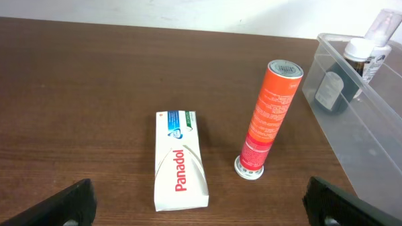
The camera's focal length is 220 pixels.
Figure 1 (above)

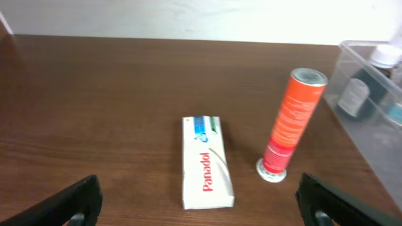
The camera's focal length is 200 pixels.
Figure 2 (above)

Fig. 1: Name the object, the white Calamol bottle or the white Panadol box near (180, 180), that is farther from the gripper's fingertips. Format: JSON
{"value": "white Calamol bottle"}

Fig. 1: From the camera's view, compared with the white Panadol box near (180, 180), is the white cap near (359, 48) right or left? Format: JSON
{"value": "right"}

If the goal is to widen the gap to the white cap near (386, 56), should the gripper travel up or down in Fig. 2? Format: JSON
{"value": "down"}

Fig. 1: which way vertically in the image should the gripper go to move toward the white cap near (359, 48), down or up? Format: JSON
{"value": "up"}

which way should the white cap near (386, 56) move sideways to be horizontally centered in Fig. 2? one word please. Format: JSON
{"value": "left"}

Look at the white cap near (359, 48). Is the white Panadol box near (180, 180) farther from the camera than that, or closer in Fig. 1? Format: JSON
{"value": "closer"}

